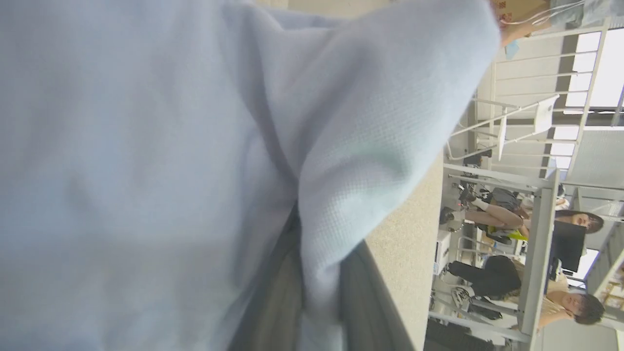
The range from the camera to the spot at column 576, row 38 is 6.4ft.
